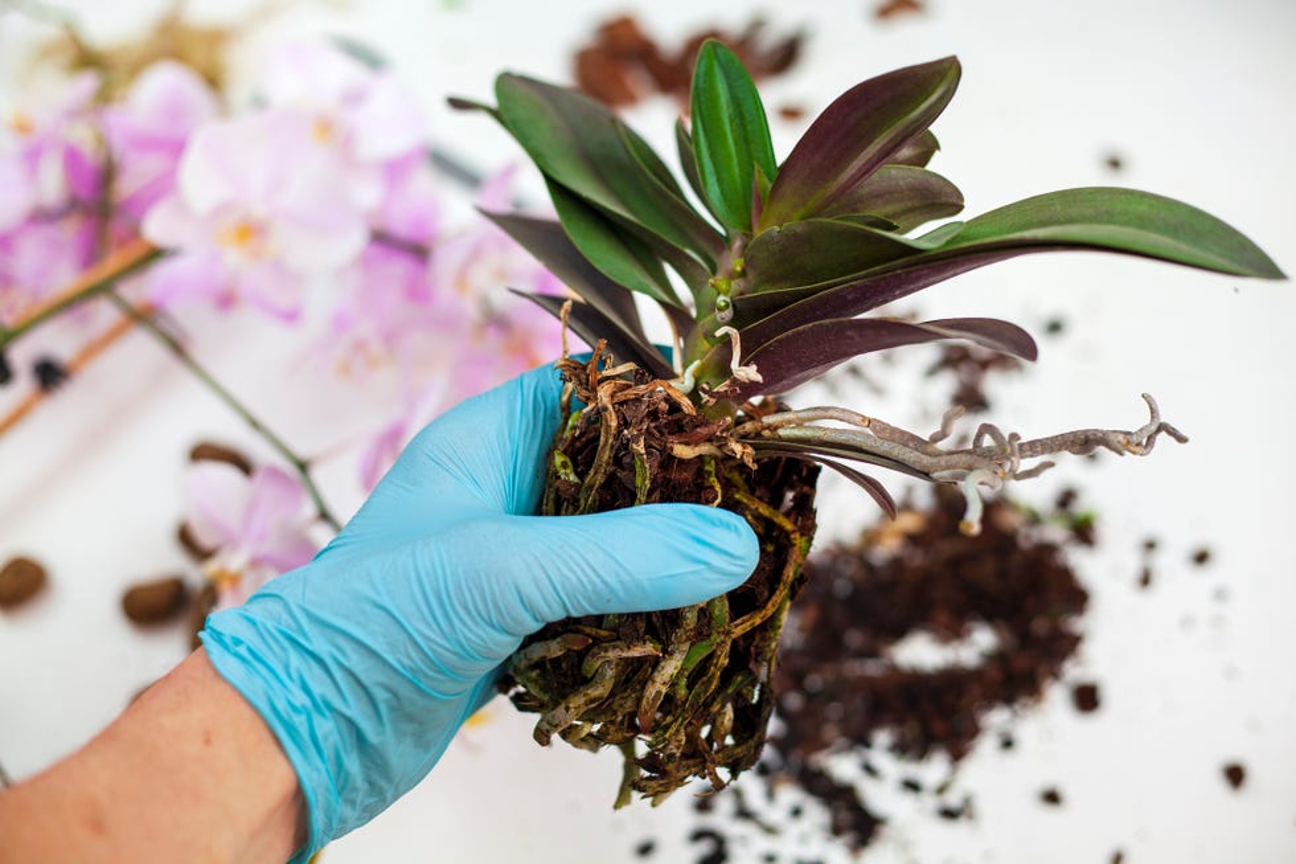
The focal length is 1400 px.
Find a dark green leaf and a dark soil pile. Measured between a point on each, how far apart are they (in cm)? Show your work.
Dark green leaf: at (1016, 240), depth ≈ 30.0 cm
Dark soil pile: at (894, 610), depth ≈ 51.6 cm
Difference in the image plane ≈ 10.8 cm
Depth difference = 51.6 - 30.0 = 21.6 cm
Total distance = √(difference in the image plane² + depth difference²) = √(10.8² + 21.6²) = 24.1 cm
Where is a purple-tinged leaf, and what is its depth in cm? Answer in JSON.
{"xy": [857, 342], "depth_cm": 33.8}
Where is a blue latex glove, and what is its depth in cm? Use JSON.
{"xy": [448, 602], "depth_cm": 35.8}
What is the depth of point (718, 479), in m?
0.366
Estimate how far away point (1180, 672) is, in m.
0.507
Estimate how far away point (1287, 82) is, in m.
0.635
